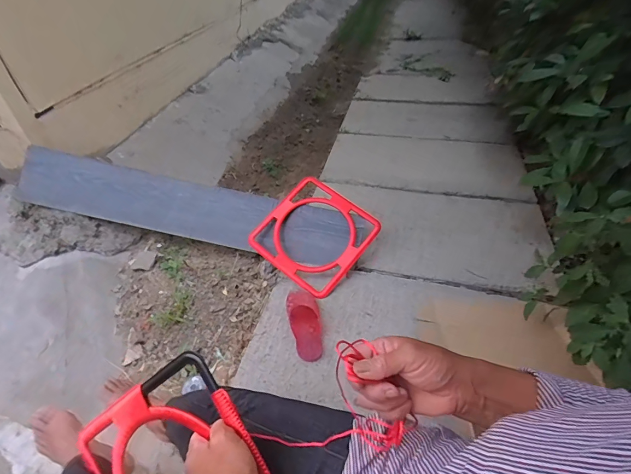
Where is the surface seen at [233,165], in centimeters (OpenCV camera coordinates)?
(-38.9, -34.2, 171.2)

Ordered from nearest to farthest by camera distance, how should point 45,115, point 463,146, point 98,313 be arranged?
point 98,313
point 45,115
point 463,146

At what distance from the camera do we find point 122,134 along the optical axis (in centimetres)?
157.1

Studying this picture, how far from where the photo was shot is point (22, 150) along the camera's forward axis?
125.6 cm

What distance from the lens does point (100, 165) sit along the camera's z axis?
1.21 meters

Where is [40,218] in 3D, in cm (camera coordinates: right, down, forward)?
(-93.9, -6.4, 122.8)

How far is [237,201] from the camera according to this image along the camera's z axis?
4.131ft

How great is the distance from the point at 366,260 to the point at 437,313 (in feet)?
0.93

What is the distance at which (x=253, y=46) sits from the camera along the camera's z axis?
97.77 inches

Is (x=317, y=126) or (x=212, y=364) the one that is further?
(x=317, y=126)

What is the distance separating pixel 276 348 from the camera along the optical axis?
0.97 meters

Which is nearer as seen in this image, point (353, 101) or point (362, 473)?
point (362, 473)

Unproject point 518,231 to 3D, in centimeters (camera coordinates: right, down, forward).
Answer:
(70.8, -2.0, 125.7)

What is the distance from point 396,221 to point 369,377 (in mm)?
981

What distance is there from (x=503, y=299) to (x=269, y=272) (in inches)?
28.09

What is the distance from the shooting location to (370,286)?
1106 mm

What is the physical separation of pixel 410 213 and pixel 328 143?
72.2 centimetres

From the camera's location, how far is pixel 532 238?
122.5 centimetres

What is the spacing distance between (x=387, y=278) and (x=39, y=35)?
1.44 meters

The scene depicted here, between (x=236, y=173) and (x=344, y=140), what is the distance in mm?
546

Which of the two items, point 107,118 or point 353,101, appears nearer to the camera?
point 107,118

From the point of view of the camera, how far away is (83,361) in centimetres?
104.8

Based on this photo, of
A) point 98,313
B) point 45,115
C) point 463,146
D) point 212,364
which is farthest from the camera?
point 463,146
